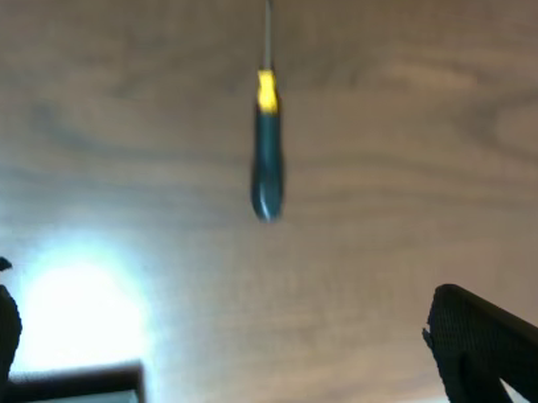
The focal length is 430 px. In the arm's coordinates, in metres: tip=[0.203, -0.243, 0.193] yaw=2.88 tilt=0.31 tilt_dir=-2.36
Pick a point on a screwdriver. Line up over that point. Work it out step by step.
Screwdriver: pixel (269, 165)
Going straight down, the gripper lands at: (173, 166)
Offset right in the picture ≈ 0.063 m
Offset up in the picture ≈ 0.001 m
Picture right, in the arm's axes = (cos(yaw), sin(yaw)) = (cos(2.88), sin(2.88)) = (-0.966, 0.259)
Picture up, in the arm's axes = (-sin(yaw), cos(yaw)) = (-0.259, -0.966)
Move = offset right * picture right + offset up * picture up = 0.063 * (-0.966, 0.259) + 0.001 * (-0.259, -0.966) = (-0.061, 0.015) m
New position = tip + move = (0.203, -0.243) + (-0.061, 0.015) = (0.142, -0.228) m
Distance to move = sqrt((-0.061)^2 + 0.015^2) = 0.063 m
Lined up before moving (within 0.02 m)? 0.063 >= 0.02, so no
